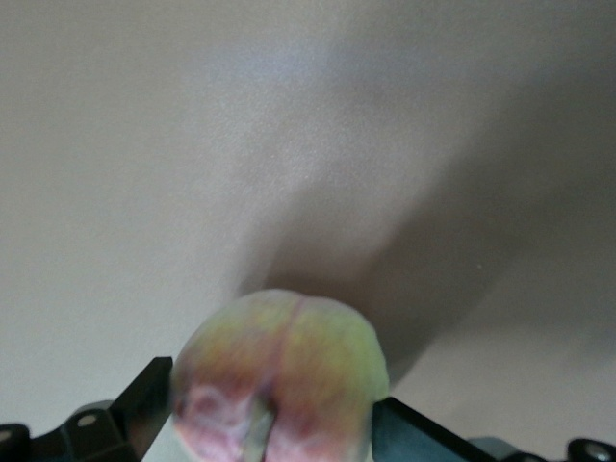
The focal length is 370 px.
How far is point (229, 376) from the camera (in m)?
0.12
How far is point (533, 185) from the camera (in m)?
0.13
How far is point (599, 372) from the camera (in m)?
0.14
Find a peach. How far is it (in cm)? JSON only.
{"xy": [279, 379], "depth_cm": 11.8}
